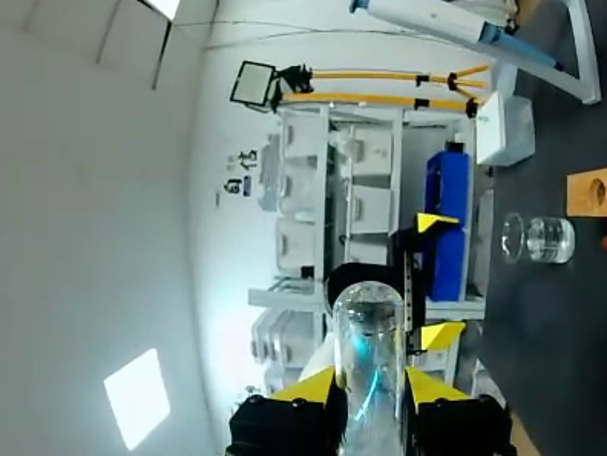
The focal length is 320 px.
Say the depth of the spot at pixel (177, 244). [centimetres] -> 255
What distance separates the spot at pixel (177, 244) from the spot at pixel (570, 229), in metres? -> 2.65
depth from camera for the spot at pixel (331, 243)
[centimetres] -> 226
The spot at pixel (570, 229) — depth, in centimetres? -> 30
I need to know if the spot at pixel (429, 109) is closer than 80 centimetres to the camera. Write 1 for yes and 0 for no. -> 0
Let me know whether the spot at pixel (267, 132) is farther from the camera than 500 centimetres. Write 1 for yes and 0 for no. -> 0
